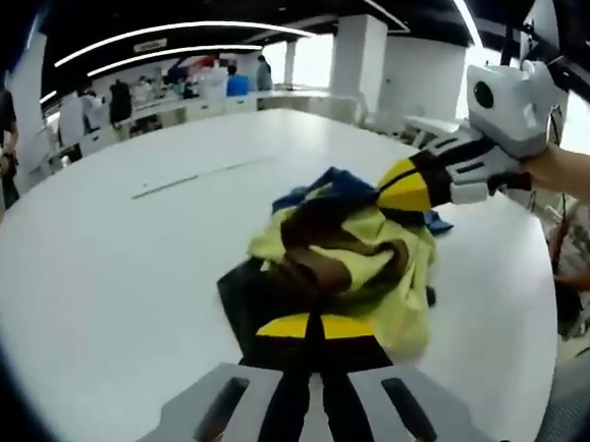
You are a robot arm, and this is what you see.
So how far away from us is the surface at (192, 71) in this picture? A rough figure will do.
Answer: 4.05 metres
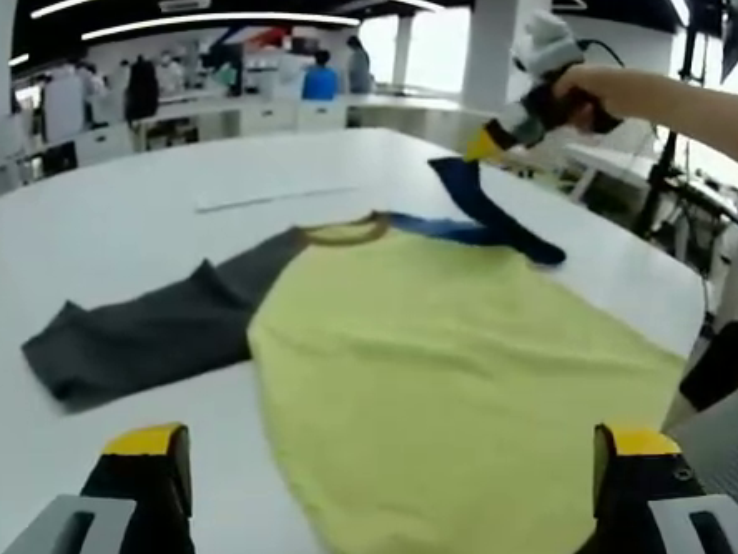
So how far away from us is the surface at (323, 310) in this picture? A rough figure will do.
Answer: 0.31 metres
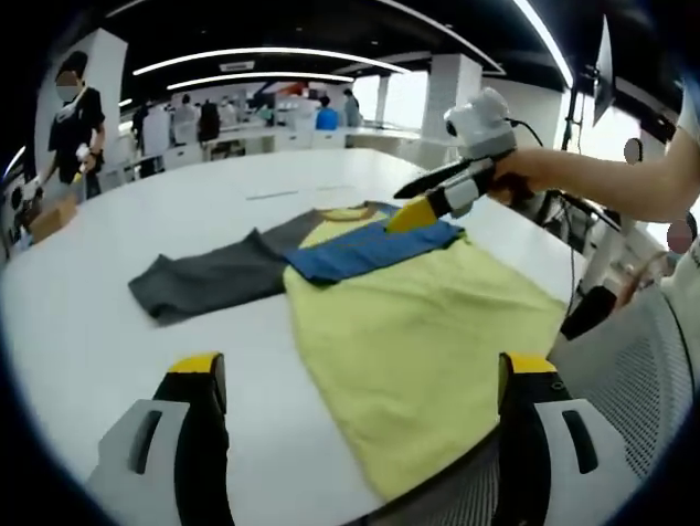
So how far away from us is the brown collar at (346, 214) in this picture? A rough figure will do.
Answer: 0.44 metres
